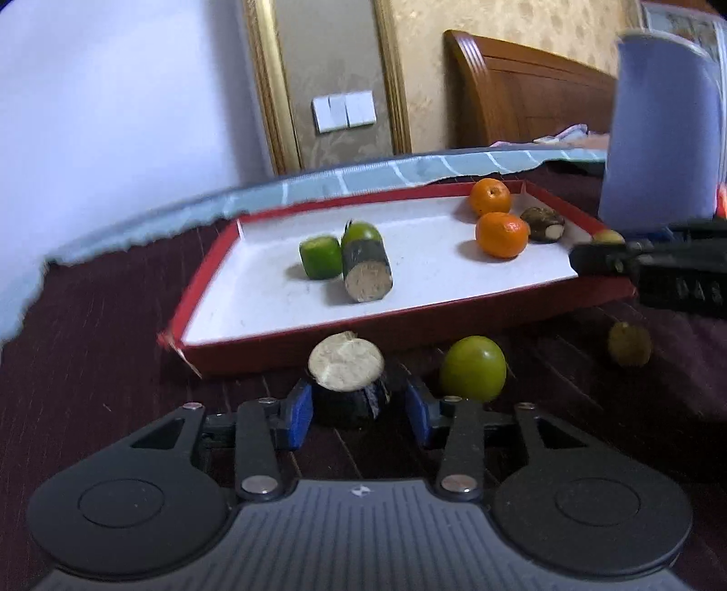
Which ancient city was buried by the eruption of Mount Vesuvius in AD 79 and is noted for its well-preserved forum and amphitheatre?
Pompeii
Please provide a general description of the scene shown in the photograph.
A white tray with a red rim rests on a dark cloth and holds several small orange, green and brown items resembling fruit. More such items lie on the cloth outside the tray, and a black gripper extends into view from the bottom of the image. Pale walls and a piece of brown furniture are visible in the background.
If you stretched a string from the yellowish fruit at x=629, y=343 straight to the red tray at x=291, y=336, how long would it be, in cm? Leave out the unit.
18.9
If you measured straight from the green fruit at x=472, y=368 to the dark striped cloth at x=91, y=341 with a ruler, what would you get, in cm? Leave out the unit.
31.7
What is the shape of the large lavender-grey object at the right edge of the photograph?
Roughly cylindrical
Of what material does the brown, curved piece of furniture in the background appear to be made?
It appears to be made of wood.
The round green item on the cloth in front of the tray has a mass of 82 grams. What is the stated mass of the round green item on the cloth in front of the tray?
The round green item has a stated mass of 82 grams.
